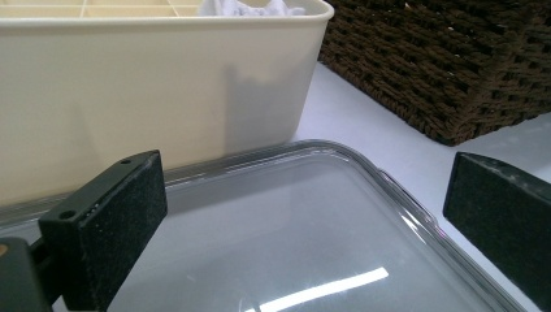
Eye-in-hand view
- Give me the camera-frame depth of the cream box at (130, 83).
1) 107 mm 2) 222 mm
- 1)
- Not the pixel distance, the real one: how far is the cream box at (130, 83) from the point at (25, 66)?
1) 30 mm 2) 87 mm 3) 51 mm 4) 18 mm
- 1)
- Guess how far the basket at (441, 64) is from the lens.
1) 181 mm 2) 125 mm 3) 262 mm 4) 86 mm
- 1)
